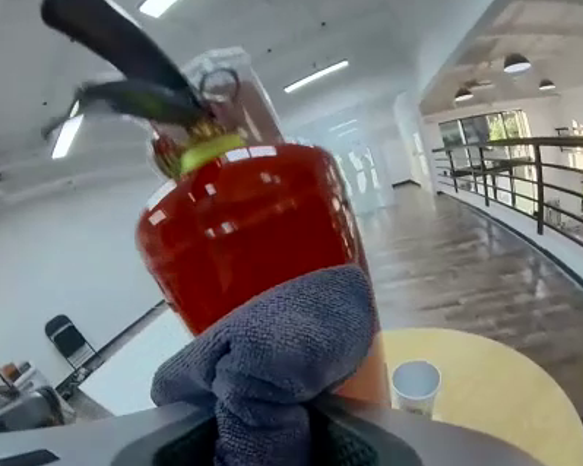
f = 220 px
<question>Need depth of the paper cup seen at (417, 386) from the camera. Measure in metres. A rough figure will do. Number only.</question>
<answer>0.3</answer>
<question>Find the distance between pixel (133, 224) and the camera. Measure in metres. A rough figure will do. Number only.</question>
<answer>3.7</answer>
<question>the camera and the cloth seen at (271, 380) more than 0.02 meters apart? Write 1 for yes and 0 for no.</question>
<answer>1</answer>
<question>Now determine: pixel (395, 273) or pixel (72, 208), which is farther from the camera?</question>
<answer>pixel (72, 208)</answer>
